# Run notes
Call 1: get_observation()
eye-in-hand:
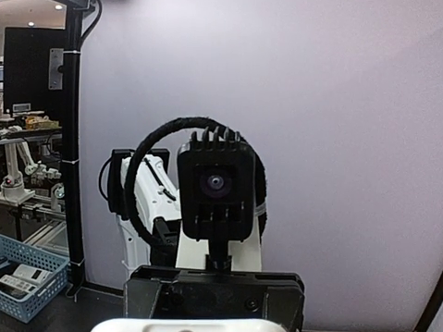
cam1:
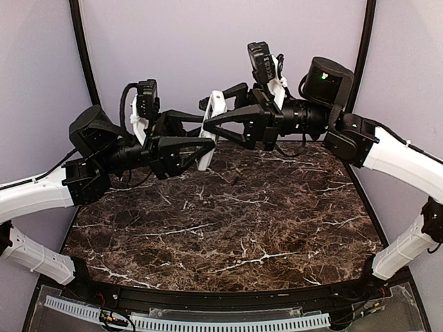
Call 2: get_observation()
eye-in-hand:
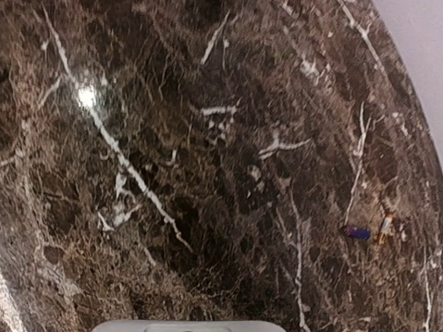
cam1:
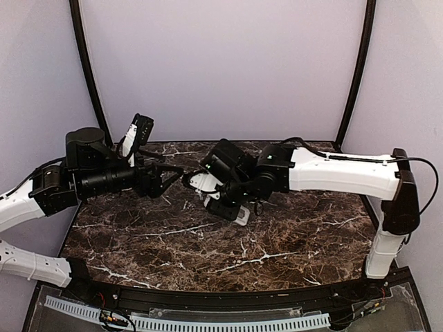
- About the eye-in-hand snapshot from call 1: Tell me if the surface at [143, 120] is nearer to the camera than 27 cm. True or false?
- False
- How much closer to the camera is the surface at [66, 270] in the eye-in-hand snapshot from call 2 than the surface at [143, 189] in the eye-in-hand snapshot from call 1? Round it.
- 17 cm
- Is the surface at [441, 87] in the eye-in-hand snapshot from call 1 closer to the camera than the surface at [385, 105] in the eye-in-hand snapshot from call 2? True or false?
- False
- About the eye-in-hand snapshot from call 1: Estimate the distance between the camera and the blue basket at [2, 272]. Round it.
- 72 cm
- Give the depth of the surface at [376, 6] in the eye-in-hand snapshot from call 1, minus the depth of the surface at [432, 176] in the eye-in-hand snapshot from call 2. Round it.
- 12 cm
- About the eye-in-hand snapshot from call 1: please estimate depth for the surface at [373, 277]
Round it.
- 72 cm
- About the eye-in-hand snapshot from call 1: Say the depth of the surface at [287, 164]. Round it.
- 67 cm
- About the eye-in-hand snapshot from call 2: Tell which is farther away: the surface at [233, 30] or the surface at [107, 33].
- The surface at [233, 30]
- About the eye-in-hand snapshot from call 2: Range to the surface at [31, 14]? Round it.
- 25 cm
